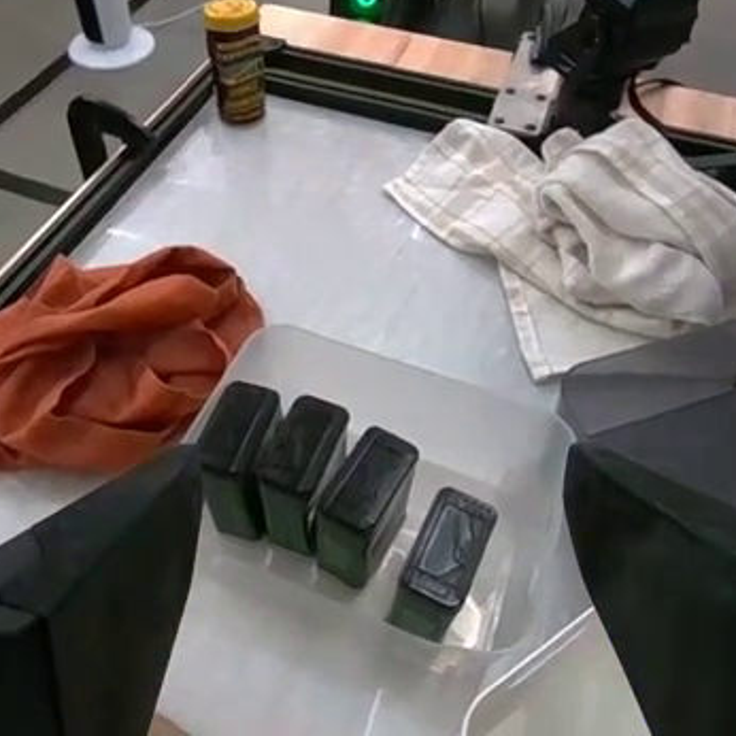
**Question:** how far in front of the tool tip is the orange cloth near (84, 381), along the approach
(a) 63.1 cm
(b) 30.9 cm
**Answer:** (b) 30.9 cm

**Question:** lateral delta fingertips to the orange cloth near (84, 381)
(a) left: 16.6 cm
(b) right: 16.6 cm
**Answer:** (a) left: 16.6 cm

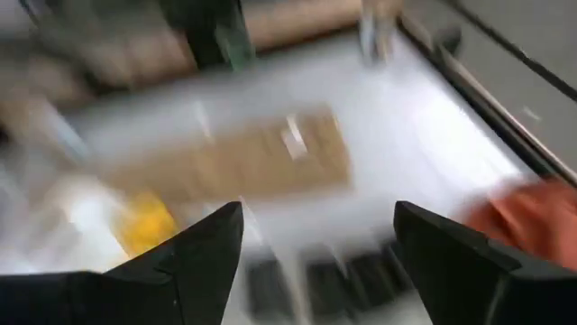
**Question:** how far in front of the tool tip is the orange cloth near (527, 219), along the approach
(a) 10.0 cm
(b) 15.6 cm
**Answer:** (b) 15.6 cm

**Question:** lateral delta fingertips to the orange cloth near (527, 219)
(a) right: 22.2 cm
(b) left: 22.2 cm
**Answer:** (a) right: 22.2 cm

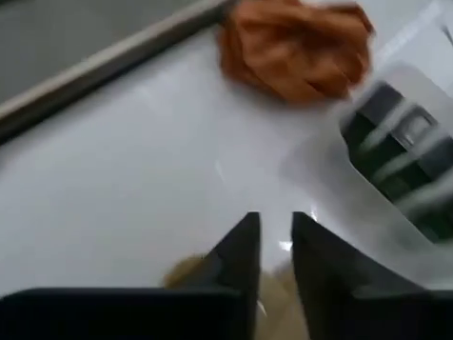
**Question:** how far in front of the tool tip is the orange cloth near (293, 44), along the approach
(a) 2.8 cm
(b) 13.3 cm
(c) 29.1 cm
(d) 6.1 cm
**Answer:** (c) 29.1 cm

**Question:** lateral delta fingertips to the orange cloth near (293, 44)
(a) right: 3.9 cm
(b) left: 3.9 cm
**Answer:** (a) right: 3.9 cm

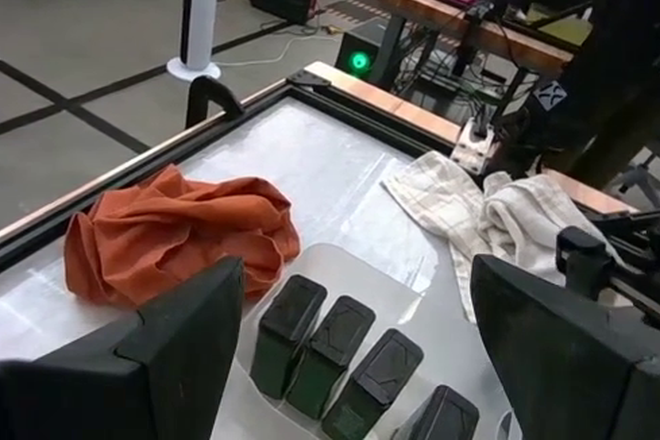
**Question:** how far in front of the tool tip is the orange cloth near (159, 228), along the approach
(a) 24.6 cm
(b) 40.1 cm
**Answer:** (a) 24.6 cm

**Question:** lateral delta fingertips to the orange cloth near (159, 228)
(a) right: 15.0 cm
(b) left: 15.0 cm
**Answer:** (b) left: 15.0 cm

